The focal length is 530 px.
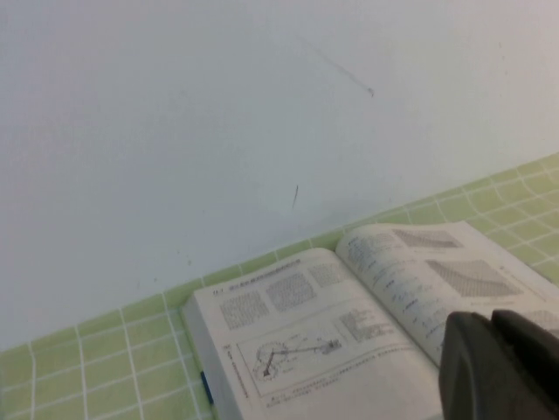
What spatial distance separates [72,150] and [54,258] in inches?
4.77

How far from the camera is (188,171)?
566 millimetres

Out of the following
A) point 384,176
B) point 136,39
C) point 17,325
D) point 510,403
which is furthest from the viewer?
point 384,176

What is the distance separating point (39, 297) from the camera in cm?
56.4

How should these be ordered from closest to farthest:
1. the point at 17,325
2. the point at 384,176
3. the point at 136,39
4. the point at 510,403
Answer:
the point at 510,403
the point at 136,39
the point at 17,325
the point at 384,176

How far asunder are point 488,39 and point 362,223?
278mm

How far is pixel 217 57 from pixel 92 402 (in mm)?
360

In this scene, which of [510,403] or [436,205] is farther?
[436,205]

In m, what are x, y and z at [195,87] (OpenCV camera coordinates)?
(-0.080, -0.128, 0.523)

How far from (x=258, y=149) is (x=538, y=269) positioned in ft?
1.162

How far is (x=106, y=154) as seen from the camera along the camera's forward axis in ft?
1.696

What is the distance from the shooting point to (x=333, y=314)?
555mm

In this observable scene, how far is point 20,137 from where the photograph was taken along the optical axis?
1.556 feet

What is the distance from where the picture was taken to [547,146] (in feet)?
2.697

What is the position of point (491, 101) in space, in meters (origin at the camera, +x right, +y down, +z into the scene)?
(0.290, -0.156, 0.717)

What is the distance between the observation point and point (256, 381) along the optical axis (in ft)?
1.619

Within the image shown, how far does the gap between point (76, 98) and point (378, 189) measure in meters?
0.396

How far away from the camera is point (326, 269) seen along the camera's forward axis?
0.624 meters

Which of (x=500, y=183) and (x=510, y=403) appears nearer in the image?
(x=510, y=403)

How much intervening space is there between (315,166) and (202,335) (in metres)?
0.238

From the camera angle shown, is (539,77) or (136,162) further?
(539,77)

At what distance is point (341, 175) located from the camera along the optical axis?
664 millimetres

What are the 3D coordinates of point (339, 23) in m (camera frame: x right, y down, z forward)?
(0.066, -0.204, 0.559)
